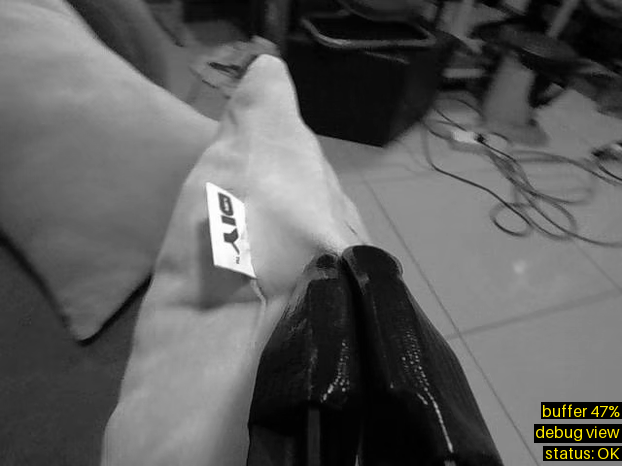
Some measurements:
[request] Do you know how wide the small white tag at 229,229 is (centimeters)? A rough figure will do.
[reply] 1 centimeter
